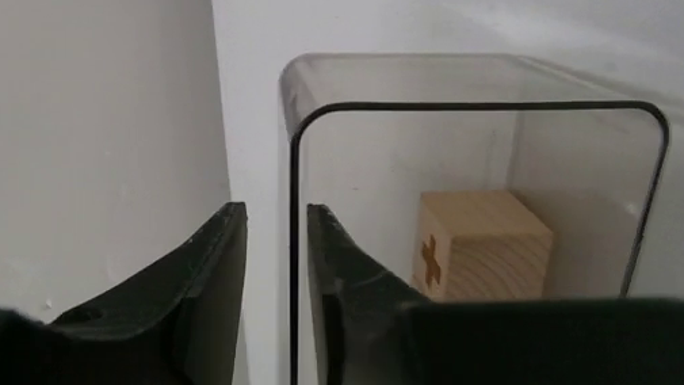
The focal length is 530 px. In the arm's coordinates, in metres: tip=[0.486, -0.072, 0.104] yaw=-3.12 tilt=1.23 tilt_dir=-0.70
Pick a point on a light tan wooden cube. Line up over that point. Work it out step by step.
Light tan wooden cube: pixel (484, 247)
Where the gripper would land: (491, 177)
Offset right in the picture: about 0.018 m
Offset up in the picture: about -0.015 m
Picture right, in the arm's axes = (cos(yaw), sin(yaw)) = (cos(-3.12), sin(-3.12)) = (-1.000, -0.022)
Picture up, in the arm's axes = (-sin(yaw), cos(yaw)) = (0.022, -1.000)
Move = offset right * picture right + offset up * picture up = 0.018 * (-1.000, -0.022) + (-0.015) * (0.022, -1.000) = (-0.018, 0.015) m
New position = tip + move = (0.486, -0.072) + (-0.018, 0.015) = (0.468, -0.057) m
Length of the move = sqrt((-0.018)^2 + 0.015^2) = 0.023 m
Lined up to begin with (within 0.02 m)? 0.023 >= 0.02, so no
